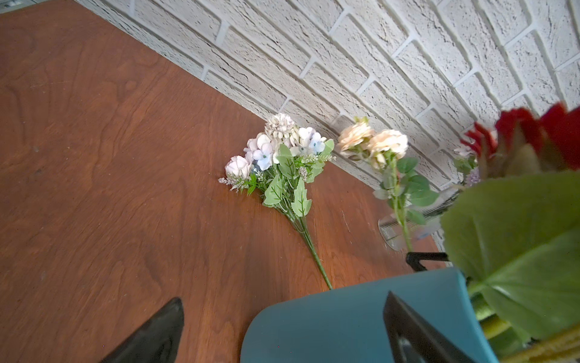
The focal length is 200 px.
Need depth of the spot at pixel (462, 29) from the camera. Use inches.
It's about 15.2 inches away.
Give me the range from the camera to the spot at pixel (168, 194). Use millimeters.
It's about 264 millimeters away.
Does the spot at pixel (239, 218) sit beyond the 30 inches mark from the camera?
no
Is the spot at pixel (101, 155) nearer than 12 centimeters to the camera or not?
no
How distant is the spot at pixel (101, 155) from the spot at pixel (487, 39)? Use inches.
It comes to 26.6 inches.
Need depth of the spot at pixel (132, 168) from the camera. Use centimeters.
Looks like 25.6 centimeters.
